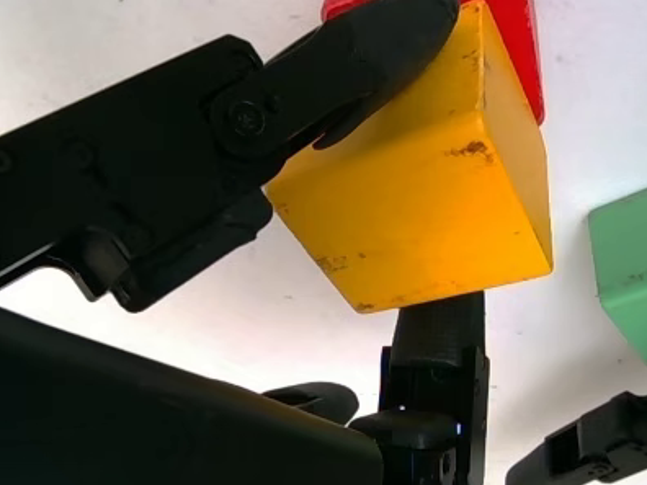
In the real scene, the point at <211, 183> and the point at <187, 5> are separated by 15.1cm, point to point.
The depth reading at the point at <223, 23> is 22.3cm.
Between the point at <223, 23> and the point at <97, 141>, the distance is 15.4cm.
